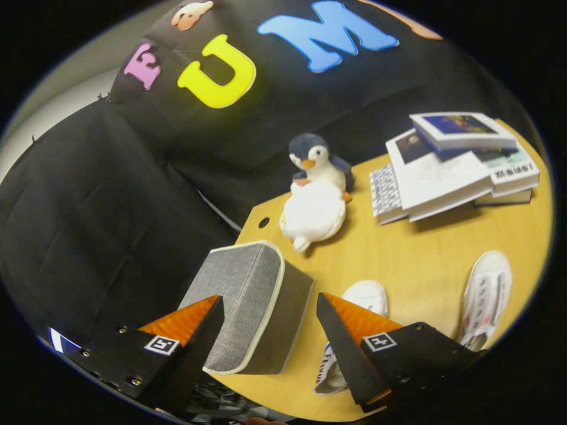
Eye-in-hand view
[INFO] the plush penguin at [310, 149] distance from viewpoint: 0.44 m
[INFO] closer: the wooden table at [419, 254] or pixel [264, 145]: the wooden table at [419, 254]
[INFO] pixel [304, 86] depth value: 0.48 m
[INFO] pixel [293, 147] depth: 0.46 m
